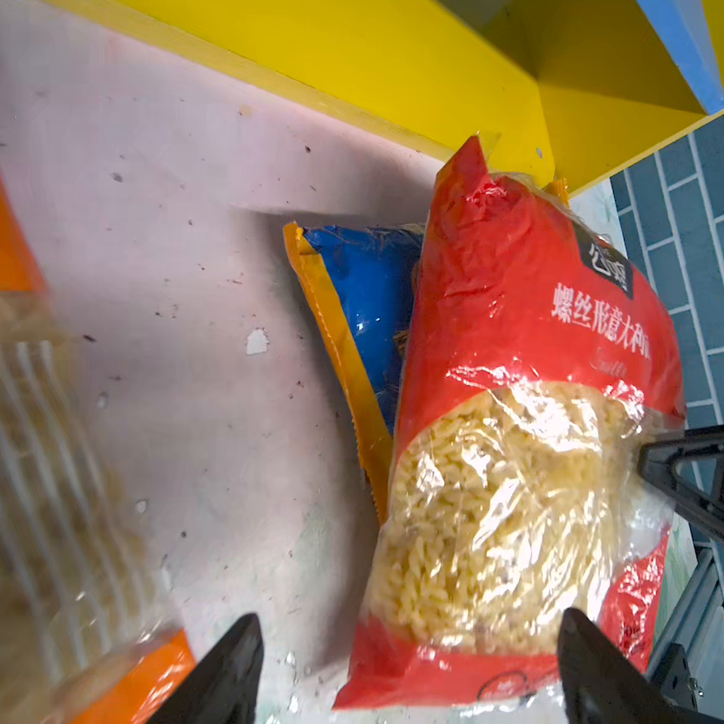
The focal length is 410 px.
- What direction, left or right, puts the gripper in line with the red bag located at column 524, row 528?
= right
